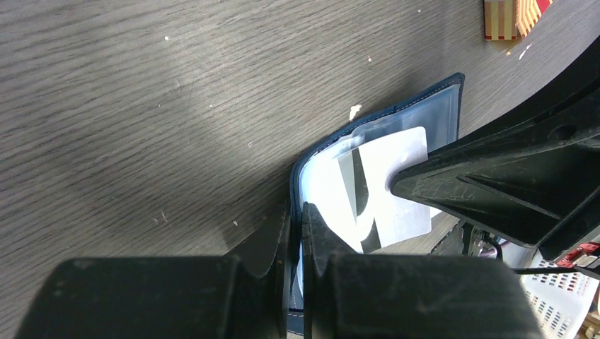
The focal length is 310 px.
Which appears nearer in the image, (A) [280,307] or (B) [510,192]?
(A) [280,307]

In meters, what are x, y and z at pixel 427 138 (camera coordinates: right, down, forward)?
(0.079, -0.019, 0.188)

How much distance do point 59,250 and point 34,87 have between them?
50 mm

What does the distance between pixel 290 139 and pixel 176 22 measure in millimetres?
66

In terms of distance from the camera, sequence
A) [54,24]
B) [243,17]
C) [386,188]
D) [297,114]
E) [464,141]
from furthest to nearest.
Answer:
[386,188]
[464,141]
[297,114]
[243,17]
[54,24]

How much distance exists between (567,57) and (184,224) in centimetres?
48.8

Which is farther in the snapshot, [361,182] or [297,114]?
[361,182]

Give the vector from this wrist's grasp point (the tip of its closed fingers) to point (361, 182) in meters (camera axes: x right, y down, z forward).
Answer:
(0.038, -0.011, 0.023)

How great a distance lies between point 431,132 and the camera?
18.8 centimetres

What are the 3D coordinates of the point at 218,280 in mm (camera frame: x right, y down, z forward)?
(-9, 13, 35)

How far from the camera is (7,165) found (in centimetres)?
8.1

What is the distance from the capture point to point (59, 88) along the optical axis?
0.271 ft

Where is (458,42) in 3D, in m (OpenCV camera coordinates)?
(0.106, -0.086, 0.204)

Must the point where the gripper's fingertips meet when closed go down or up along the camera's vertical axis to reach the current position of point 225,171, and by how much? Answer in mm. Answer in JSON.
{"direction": "up", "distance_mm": 18}

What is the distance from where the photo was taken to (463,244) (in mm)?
351

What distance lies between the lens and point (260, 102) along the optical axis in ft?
0.405

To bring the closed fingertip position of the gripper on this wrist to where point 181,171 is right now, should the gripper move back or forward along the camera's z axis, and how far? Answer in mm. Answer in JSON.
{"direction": "back", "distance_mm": 36}

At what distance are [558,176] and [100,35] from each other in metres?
0.193

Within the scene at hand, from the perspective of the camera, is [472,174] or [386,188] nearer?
[472,174]

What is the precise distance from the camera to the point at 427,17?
6.85 inches

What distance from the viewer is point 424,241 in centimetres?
28.6

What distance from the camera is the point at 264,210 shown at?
14.5 cm

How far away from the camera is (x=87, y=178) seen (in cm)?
9.4

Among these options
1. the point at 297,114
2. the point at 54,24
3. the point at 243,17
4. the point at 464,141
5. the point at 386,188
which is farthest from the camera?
the point at 386,188

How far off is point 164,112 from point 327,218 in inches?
3.94

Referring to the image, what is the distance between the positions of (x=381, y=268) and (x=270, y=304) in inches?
1.55

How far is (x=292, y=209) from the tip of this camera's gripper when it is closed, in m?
0.007
